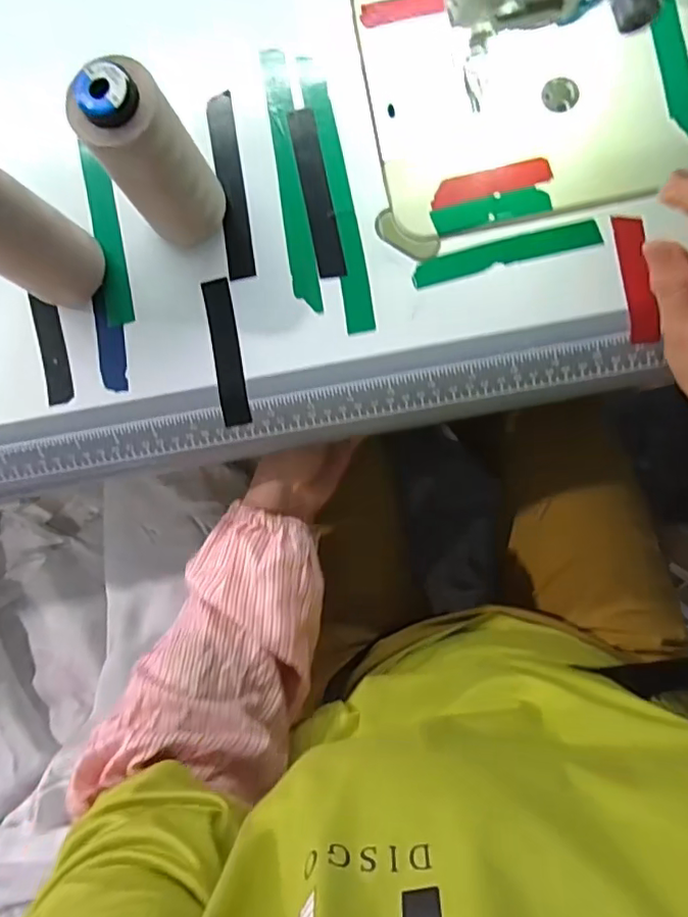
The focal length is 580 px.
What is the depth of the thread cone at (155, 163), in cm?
31.0
